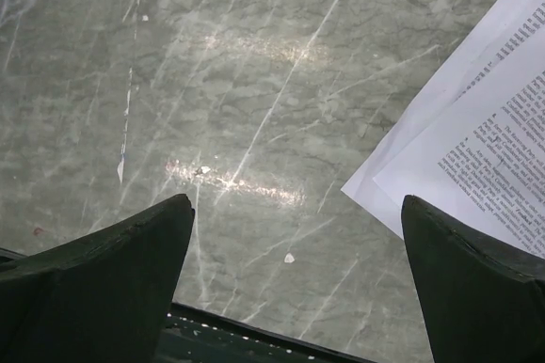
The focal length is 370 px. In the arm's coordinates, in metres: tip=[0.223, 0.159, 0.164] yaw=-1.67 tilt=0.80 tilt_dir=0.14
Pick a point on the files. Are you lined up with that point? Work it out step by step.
Files: pixel (527, 123)
Where the gripper would land, going straight down: (350, 162)
Gap right in the image ≈ 0.129 m
Gap up in the image ≈ 0.031 m
Image right, in the arm's axes = (cos(yaw), sin(yaw)) = (cos(-1.67), sin(-1.67)) = (-0.099, -0.995)
Image up, in the arm's axes = (-sin(yaw), cos(yaw)) = (0.995, -0.099)
Move = gap right * image right + gap up * image up = 0.129 * (-0.099, -0.995) + 0.031 * (0.995, -0.099) = (0.018, -0.131) m
Target = tip + move = (0.223, 0.159) + (0.018, -0.131) = (0.241, 0.028) m
Length of the move = sqrt(0.018^2 + (-0.131)^2) = 0.132 m
Lined up (within 0.02 m)? 0.132 >= 0.02, so no
